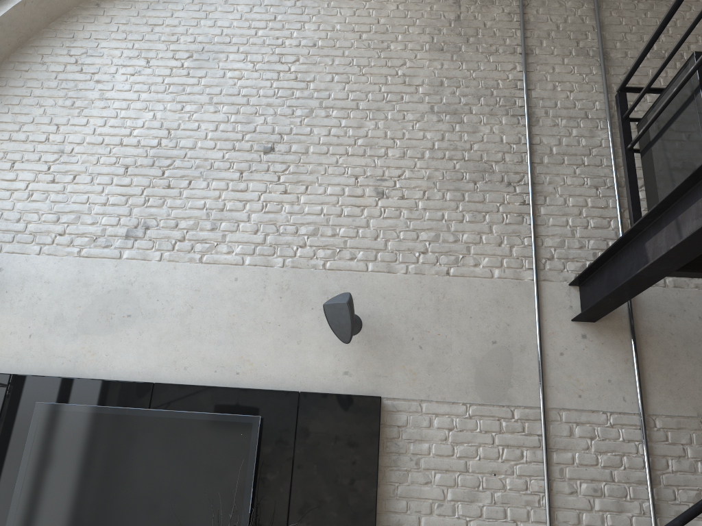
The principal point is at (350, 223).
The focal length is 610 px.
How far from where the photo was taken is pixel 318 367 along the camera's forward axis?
3716 mm

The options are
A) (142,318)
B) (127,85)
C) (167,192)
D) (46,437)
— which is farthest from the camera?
(127,85)

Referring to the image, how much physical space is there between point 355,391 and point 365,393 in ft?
0.21

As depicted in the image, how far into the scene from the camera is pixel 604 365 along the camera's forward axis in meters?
3.68

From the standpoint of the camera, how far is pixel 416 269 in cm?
394

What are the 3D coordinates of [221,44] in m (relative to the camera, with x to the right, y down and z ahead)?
(-0.99, -1.38, 4.66)

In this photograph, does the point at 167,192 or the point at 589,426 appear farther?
the point at 167,192

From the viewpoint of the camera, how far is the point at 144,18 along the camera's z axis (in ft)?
15.6

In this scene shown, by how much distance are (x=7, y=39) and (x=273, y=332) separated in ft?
10.0

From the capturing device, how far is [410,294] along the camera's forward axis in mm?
3873

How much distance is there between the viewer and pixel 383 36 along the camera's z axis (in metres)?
4.64

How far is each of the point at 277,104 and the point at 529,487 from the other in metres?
3.00

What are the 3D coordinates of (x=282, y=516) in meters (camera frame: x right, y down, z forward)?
(-0.38, 1.61, 3.33)

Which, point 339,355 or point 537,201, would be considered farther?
point 537,201

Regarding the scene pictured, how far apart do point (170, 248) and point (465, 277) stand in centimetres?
195

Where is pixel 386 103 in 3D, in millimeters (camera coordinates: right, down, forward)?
(262, -873, 4415)

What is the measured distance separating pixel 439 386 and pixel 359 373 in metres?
0.49

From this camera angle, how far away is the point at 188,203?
416 cm

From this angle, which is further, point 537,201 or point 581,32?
point 581,32

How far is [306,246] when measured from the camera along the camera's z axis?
4.03 meters

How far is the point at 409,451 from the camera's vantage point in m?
3.53

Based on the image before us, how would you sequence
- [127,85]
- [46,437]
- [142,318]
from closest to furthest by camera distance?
[46,437] → [142,318] → [127,85]

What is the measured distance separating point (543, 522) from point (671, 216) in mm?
1865
